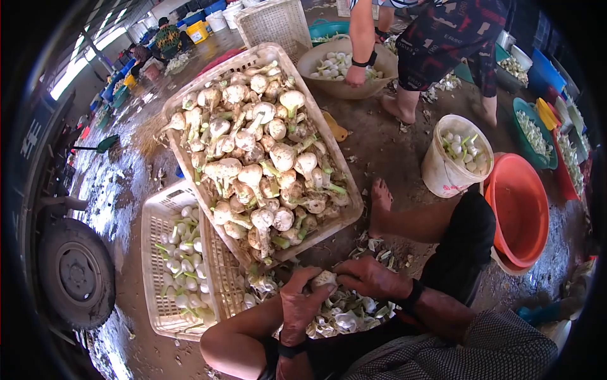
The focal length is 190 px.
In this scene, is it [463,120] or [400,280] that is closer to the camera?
[400,280]

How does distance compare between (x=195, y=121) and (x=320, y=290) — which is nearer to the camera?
(x=320, y=290)

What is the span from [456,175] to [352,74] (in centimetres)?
55.8

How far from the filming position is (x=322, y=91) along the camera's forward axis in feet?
2.953

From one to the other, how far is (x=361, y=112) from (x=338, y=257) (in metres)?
0.713

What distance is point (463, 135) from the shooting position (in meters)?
0.592

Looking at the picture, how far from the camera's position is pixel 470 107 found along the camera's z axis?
33.45 inches

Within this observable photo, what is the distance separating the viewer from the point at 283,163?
1.268ft

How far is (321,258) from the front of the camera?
692mm

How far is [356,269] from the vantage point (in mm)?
328

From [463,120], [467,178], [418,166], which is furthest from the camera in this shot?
[418,166]

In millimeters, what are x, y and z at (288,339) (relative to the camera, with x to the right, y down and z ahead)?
(-37, 255, 278)

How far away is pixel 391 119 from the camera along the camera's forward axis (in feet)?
2.897

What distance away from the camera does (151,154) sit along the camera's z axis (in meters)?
1.114

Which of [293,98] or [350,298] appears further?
[350,298]

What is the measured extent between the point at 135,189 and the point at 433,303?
5.789 ft

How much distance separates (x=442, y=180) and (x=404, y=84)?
41.8 cm

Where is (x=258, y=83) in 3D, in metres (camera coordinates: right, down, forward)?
(-0.119, -0.262, 0.387)

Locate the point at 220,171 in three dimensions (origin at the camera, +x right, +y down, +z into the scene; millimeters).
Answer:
(-183, -51, 371)

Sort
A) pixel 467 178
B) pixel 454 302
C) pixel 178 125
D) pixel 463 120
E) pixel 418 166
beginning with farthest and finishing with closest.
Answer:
pixel 418 166 → pixel 463 120 → pixel 467 178 → pixel 178 125 → pixel 454 302

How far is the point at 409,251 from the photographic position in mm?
656

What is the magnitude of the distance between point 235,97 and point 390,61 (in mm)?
962

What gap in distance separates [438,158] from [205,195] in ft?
2.426
